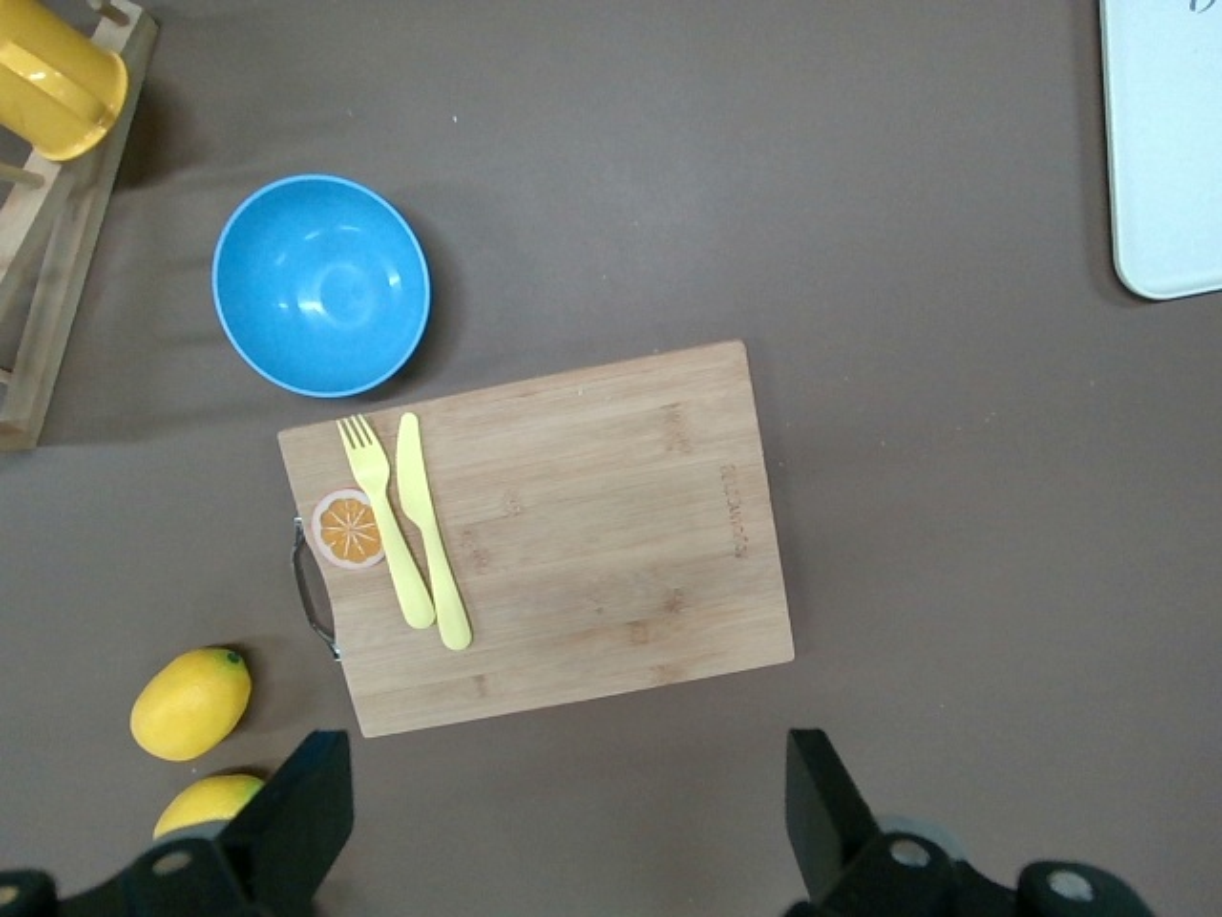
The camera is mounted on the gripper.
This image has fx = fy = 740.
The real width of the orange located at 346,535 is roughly 0.046 meters.
